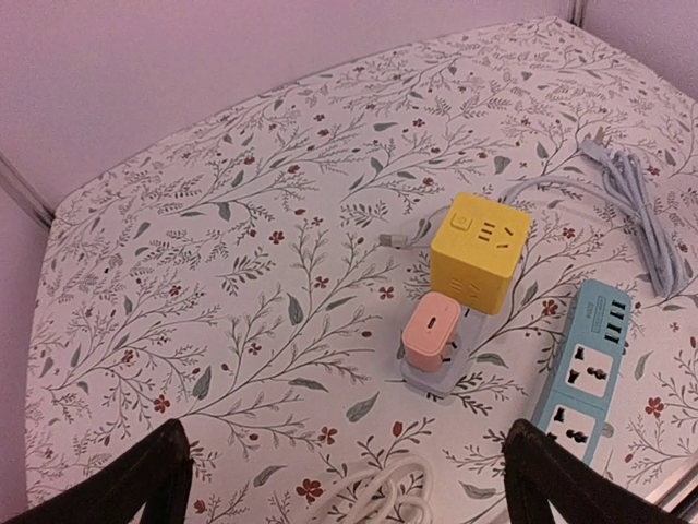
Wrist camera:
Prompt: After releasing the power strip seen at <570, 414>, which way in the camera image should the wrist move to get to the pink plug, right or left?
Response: left

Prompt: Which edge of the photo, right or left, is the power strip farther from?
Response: left

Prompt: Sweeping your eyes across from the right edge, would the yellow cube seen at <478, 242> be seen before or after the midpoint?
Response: before

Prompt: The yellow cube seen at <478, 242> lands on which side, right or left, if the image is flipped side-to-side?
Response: left

